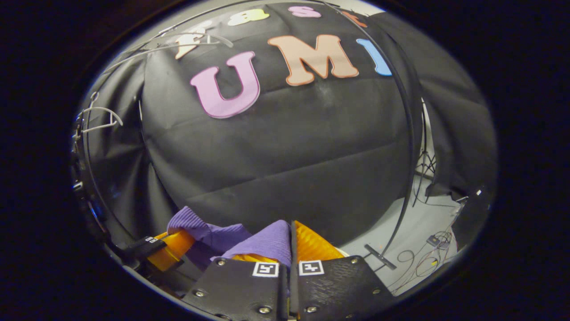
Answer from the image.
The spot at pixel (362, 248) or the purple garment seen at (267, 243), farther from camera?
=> spot at pixel (362, 248)
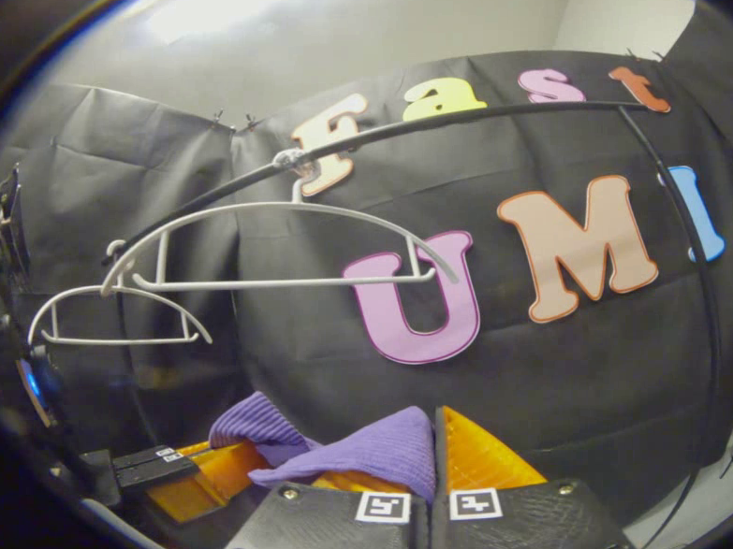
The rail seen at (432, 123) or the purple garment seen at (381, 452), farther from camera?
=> rail
